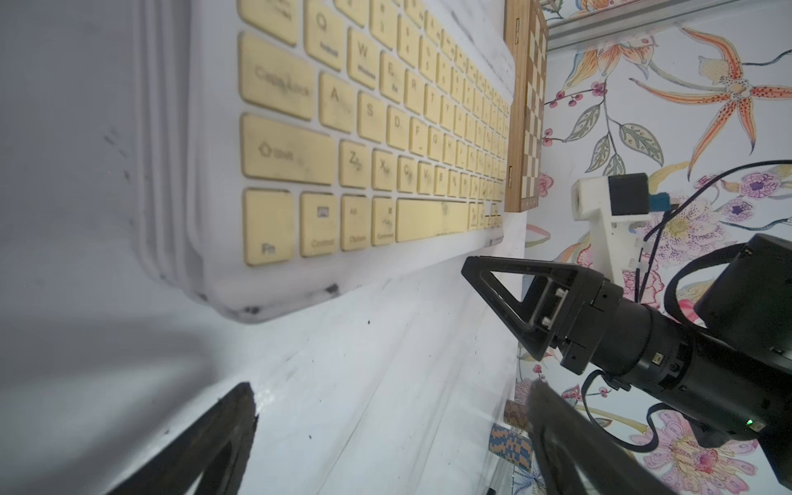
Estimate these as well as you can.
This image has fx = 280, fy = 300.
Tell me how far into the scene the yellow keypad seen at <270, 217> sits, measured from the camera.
Estimated at 7.2 cm.
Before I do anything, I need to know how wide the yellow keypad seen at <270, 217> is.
1.3 cm wide.
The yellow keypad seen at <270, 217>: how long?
close to 1.8 cm
